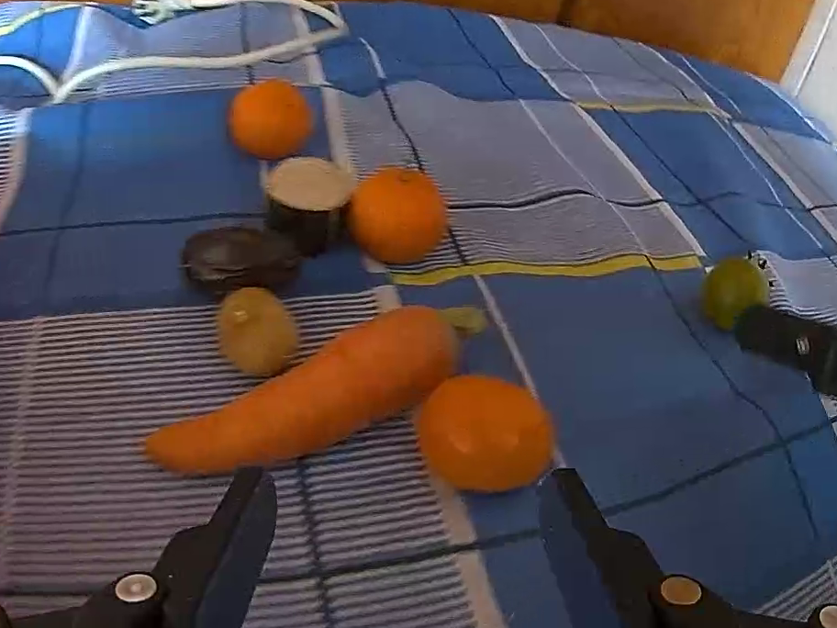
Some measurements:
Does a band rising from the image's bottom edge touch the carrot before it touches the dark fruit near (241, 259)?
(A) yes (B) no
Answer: A
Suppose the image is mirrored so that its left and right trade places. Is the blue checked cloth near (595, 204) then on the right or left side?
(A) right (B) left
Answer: B
